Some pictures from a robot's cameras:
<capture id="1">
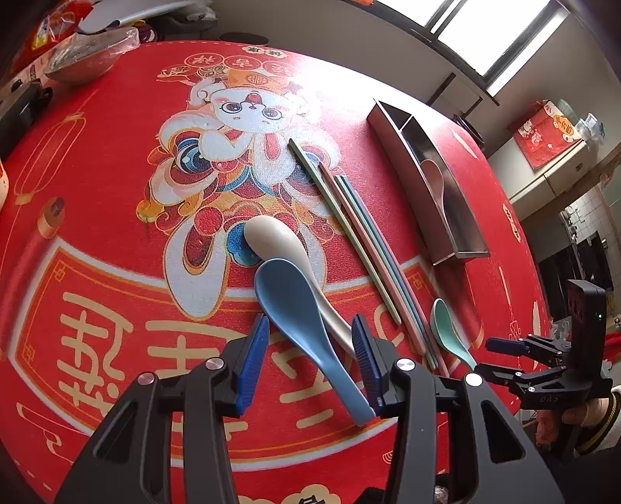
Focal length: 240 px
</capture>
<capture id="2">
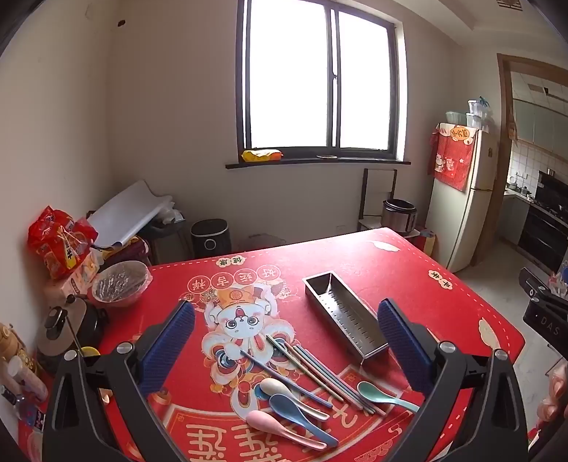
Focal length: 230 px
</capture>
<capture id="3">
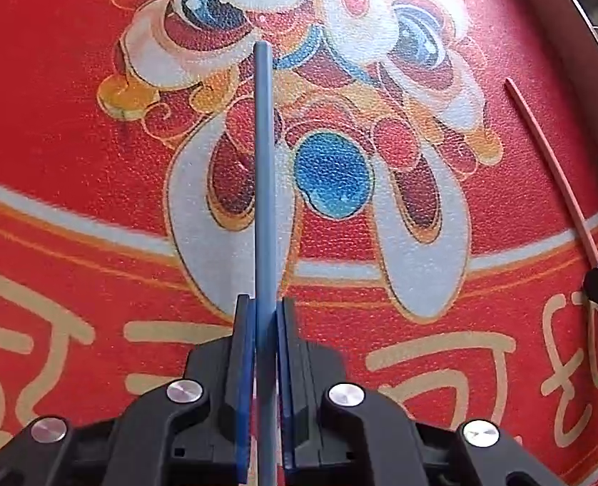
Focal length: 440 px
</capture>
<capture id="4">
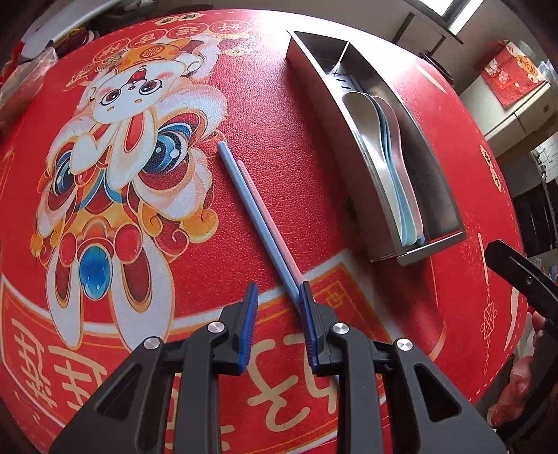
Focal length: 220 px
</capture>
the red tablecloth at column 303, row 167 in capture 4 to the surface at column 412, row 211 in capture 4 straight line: 9.7 cm
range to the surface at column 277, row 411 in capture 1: 14.1 cm
